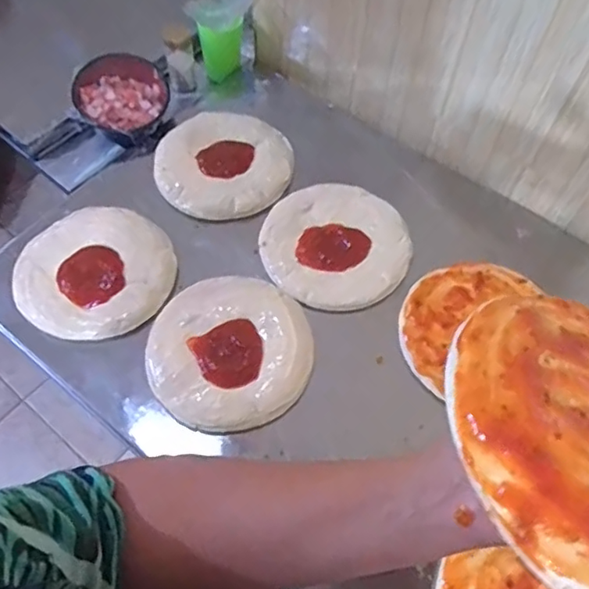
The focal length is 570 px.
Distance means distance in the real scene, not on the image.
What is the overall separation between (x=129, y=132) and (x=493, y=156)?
21.72 inches

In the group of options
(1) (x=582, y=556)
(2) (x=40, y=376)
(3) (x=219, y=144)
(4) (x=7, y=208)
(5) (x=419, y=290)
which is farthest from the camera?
(4) (x=7, y=208)

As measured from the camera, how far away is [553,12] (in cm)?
64.0

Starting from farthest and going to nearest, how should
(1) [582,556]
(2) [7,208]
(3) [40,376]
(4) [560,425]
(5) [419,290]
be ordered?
(2) [7,208] > (3) [40,376] > (5) [419,290] > (4) [560,425] > (1) [582,556]

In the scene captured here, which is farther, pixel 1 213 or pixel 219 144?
pixel 1 213

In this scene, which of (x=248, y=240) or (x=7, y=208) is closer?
(x=248, y=240)

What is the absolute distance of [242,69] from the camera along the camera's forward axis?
1044mm

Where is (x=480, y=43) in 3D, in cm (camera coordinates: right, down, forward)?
(23.9, -32.2, 73.1)

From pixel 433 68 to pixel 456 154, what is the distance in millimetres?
134

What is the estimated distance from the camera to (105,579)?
301mm

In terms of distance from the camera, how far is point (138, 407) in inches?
26.89

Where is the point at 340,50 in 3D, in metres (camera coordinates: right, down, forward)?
(0.074, -0.388, 0.905)

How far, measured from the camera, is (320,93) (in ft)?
3.210

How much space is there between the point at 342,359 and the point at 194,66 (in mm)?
572

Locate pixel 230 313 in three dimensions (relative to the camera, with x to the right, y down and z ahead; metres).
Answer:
(-0.082, 0.024, 0.726)

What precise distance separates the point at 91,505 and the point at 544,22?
677 millimetres

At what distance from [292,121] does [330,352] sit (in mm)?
419

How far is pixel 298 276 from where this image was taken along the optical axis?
770 millimetres

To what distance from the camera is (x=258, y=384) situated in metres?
0.679

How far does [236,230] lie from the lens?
0.818m

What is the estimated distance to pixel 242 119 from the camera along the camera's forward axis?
2.908 ft

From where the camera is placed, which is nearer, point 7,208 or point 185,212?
point 185,212

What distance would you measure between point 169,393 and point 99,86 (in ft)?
1.770
